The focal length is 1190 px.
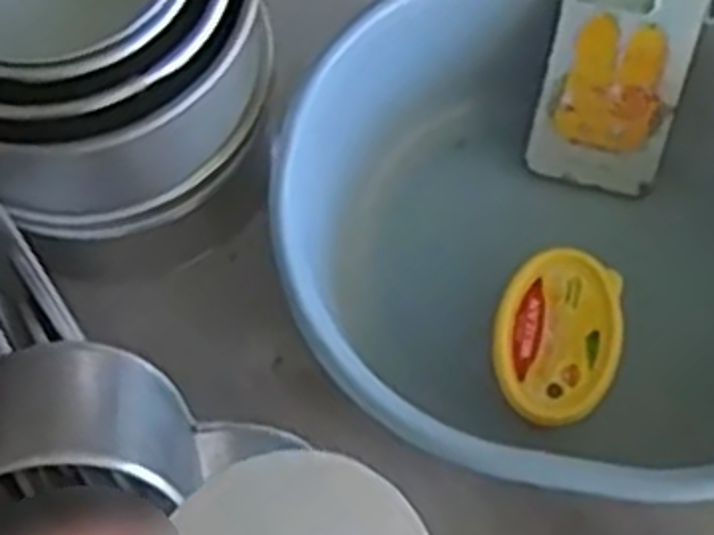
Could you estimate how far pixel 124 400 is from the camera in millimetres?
528

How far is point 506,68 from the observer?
687 mm

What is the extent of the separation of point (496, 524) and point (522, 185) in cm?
20.3

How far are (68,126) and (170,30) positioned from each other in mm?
65

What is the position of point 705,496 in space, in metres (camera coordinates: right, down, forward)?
(0.156, 0.102, 0.532)

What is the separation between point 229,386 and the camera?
2.208 feet

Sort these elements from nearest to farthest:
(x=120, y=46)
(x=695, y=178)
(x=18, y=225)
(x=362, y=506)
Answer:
1. (x=362, y=506)
2. (x=120, y=46)
3. (x=18, y=225)
4. (x=695, y=178)

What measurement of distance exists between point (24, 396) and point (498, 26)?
334mm

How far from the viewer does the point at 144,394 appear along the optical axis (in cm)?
53.9

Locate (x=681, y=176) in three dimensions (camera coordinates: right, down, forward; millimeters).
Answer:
(189, -53, 684)

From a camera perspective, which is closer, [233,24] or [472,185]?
[233,24]

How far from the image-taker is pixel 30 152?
0.54m

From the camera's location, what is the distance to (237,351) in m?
0.68

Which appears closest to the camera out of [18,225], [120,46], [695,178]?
[120,46]

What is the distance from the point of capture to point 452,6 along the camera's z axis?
0.64 meters

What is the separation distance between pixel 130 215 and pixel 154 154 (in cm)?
6.2

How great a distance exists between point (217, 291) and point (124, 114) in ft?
0.57

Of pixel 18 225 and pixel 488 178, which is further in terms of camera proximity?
pixel 488 178

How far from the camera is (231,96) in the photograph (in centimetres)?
57.2

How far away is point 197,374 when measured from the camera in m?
0.68

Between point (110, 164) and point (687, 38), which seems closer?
point (110, 164)

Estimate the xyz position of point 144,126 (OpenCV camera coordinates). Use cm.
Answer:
(-9.7, -6.4, 54.0)

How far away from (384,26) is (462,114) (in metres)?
0.10
